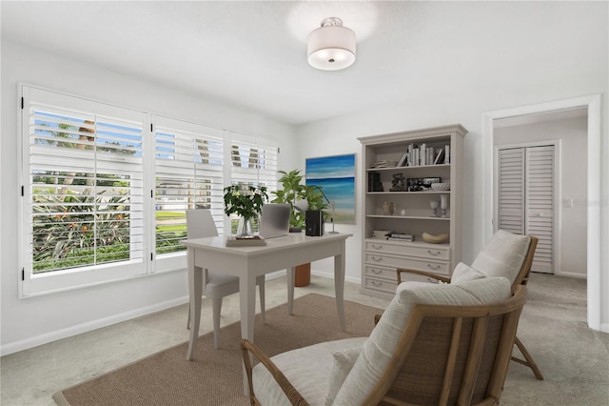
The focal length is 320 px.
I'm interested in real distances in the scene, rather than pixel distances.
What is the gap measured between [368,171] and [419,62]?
159 cm

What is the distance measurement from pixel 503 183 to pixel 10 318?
6.76 meters

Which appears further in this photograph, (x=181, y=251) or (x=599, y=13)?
(x=181, y=251)

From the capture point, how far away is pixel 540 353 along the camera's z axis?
8.46ft

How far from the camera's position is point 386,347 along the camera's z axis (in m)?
0.88

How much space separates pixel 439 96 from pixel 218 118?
9.56ft

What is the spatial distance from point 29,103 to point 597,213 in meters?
5.32

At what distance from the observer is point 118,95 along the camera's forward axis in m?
3.29

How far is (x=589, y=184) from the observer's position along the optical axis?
3162mm

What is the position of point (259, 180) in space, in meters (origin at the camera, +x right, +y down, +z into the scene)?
(-0.70, -0.35, 4.90)

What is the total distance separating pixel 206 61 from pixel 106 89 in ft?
3.61

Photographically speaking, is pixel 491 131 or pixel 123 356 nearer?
pixel 123 356

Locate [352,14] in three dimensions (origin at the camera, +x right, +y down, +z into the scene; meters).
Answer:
(0.34, -1.34, 2.26)

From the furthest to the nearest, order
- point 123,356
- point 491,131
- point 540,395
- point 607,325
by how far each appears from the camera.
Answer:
point 491,131, point 607,325, point 123,356, point 540,395

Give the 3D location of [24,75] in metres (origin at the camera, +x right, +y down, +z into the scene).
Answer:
(-2.38, -1.08, 2.69)

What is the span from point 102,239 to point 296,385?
272 cm

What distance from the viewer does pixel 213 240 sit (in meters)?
2.51

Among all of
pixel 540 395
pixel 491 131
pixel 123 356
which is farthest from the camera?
pixel 491 131

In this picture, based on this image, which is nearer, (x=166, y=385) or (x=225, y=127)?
(x=166, y=385)

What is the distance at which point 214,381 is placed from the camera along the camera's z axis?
216 cm

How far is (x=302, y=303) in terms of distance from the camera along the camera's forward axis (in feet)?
12.4

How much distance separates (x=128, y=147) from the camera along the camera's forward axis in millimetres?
3334

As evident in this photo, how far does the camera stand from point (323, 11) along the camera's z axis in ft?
7.31
